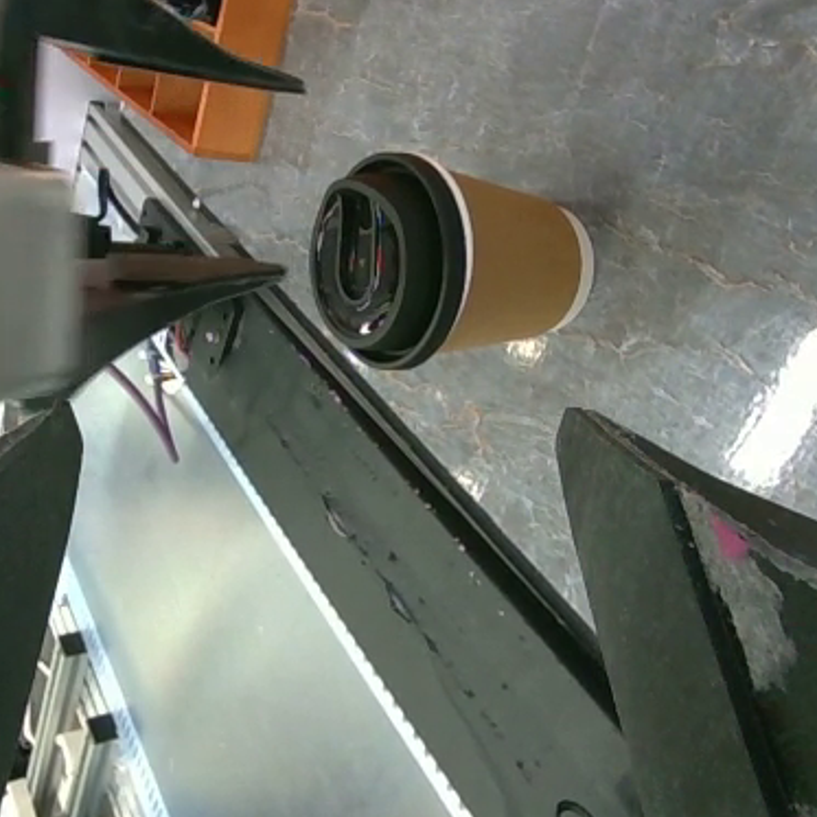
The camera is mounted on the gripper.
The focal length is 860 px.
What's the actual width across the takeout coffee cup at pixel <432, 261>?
My estimate is 0.081 m.
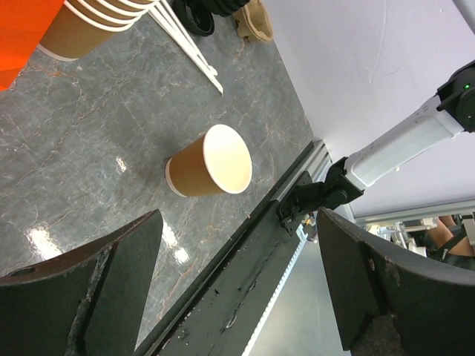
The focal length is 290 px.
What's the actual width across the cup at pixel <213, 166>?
My estimate is 0.076 m.
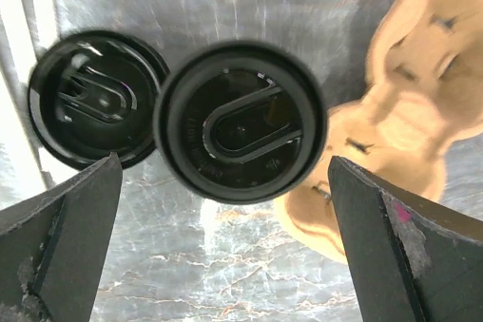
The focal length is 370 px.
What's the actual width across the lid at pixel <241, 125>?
My estimate is 0.085 m.
